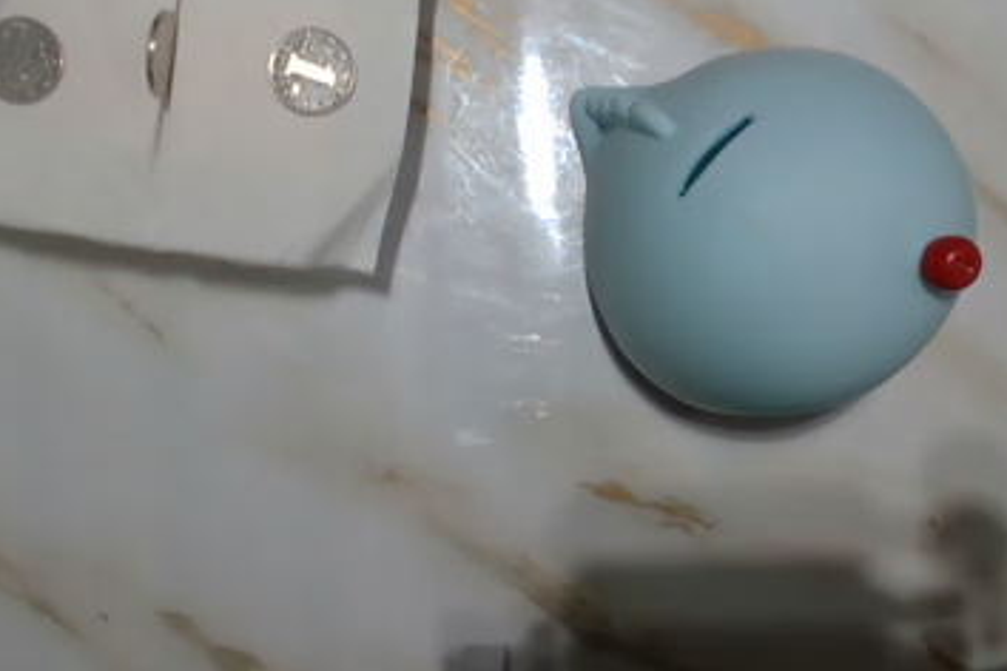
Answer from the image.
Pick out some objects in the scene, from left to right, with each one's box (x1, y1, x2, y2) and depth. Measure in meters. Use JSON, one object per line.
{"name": "silver coin", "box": [145, 11, 179, 105], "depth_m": 0.369}
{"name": "silver coin", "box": [267, 28, 358, 117], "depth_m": 0.376}
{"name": "blue piggy bank", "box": [572, 51, 981, 418], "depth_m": 0.317}

